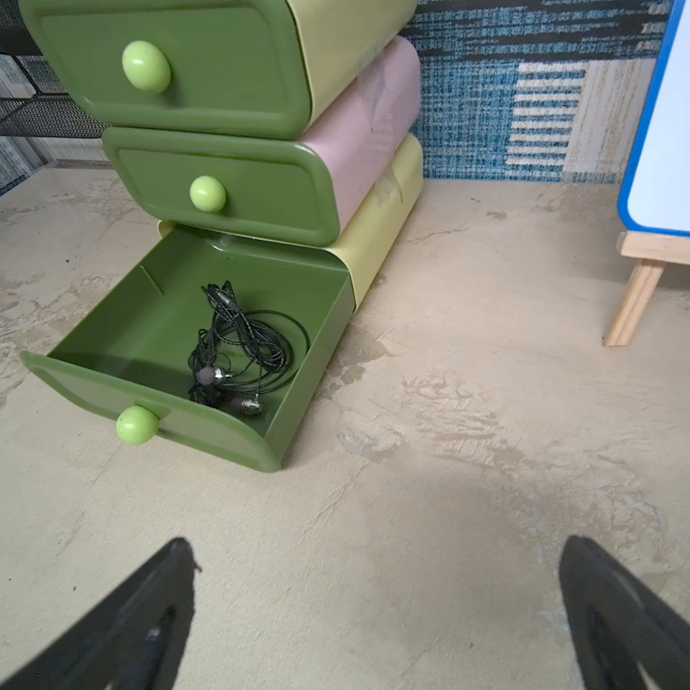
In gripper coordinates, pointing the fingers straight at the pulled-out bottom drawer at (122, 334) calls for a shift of 232 mm to the left and 61 mm down.
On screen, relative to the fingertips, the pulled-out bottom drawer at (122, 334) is higher.
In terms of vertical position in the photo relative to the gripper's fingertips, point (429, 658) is further down.
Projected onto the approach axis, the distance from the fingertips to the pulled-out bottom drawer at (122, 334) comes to 247 mm.
